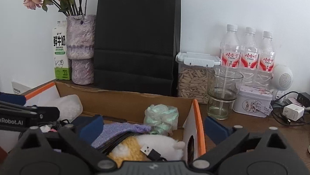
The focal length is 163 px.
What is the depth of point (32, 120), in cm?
12.8
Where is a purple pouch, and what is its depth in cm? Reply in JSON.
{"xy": [121, 129], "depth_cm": 20.4}
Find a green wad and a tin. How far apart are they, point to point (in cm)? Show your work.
Green wad: pixel (161, 116), depth: about 27.1 cm
Tin: pixel (250, 104), depth: about 36.7 cm
Gap in the image plane: about 24.0 cm
Depth gap = 36.7 - 27.1 = 9.6 cm
Straight-line distance = sqrt(gap in the image plane^2 + depth gap^2) = sqrt(24.0^2 + 9.6^2) = 25.8 cm
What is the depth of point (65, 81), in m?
0.560
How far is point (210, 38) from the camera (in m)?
0.488
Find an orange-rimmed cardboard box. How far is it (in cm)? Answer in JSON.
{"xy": [129, 102], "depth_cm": 32.1}
